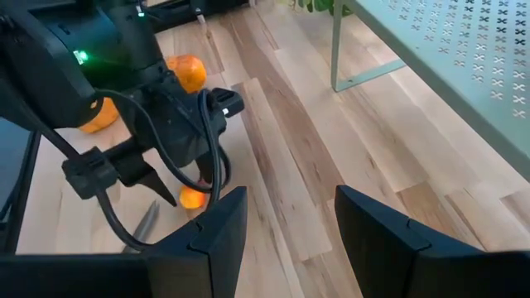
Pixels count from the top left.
Given the gripper's current pointing direction, how far ahead of the fingertips is the fruit @ [186, 65]?

~12.2 inches

Is the fruit @ [186, 65] to the gripper's left or to its right?

left

